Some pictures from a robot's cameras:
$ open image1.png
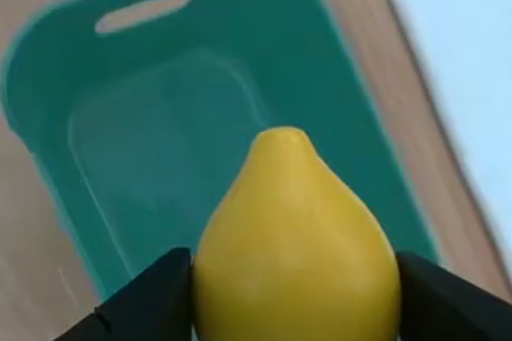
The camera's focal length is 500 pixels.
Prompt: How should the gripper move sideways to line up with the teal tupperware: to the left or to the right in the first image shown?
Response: left

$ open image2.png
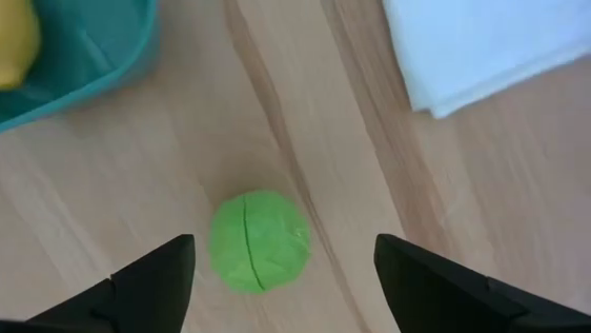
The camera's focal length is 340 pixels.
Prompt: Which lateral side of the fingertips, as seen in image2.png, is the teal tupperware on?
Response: left

